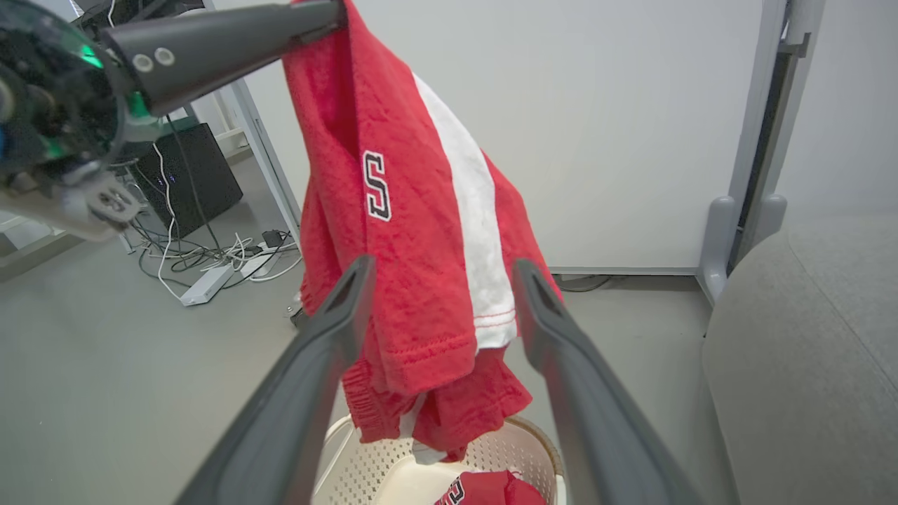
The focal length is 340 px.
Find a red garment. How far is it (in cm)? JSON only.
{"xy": [421, 231], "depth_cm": 13.6}
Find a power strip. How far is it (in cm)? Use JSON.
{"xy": [211, 280], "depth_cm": 117.5}
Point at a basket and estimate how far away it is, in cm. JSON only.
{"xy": [518, 448], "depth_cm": 44.3}
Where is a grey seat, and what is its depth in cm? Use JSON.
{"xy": [806, 365], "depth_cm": 26.6}
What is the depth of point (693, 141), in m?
0.581
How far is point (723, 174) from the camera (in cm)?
59.5
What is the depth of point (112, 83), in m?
0.086
